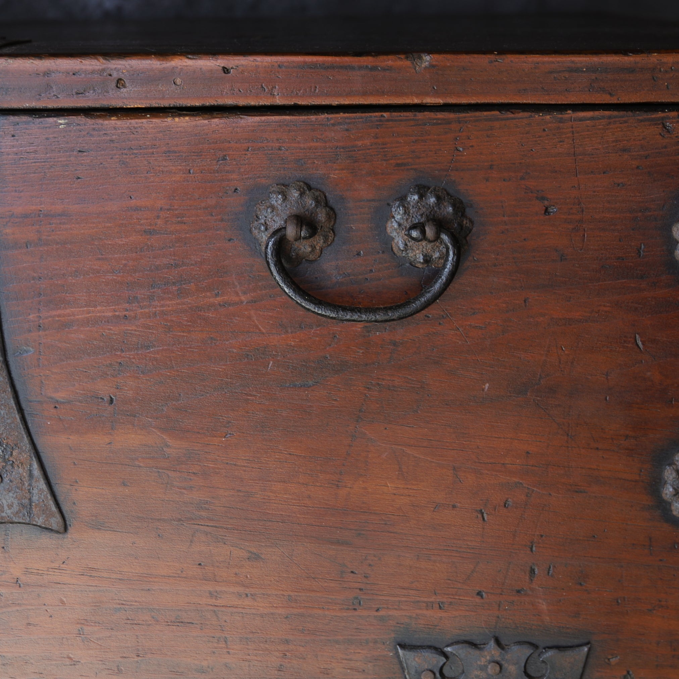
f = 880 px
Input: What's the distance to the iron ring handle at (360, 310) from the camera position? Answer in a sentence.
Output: The iron ring handle at (360, 310) sits about 400 mm away.
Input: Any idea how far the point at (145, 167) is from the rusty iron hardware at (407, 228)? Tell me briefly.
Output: Straight line: 124 mm.
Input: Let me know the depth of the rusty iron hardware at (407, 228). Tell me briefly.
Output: Somewhere near 408 mm.
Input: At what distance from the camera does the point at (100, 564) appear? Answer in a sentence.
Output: It's about 451 mm away.
